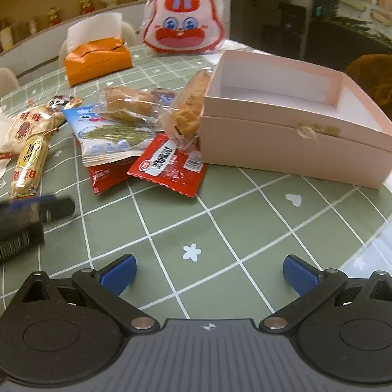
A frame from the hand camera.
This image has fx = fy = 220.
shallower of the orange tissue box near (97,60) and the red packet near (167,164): red packet
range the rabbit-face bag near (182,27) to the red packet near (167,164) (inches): 18
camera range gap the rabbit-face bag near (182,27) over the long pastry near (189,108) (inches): 9
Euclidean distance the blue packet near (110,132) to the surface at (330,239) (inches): 9
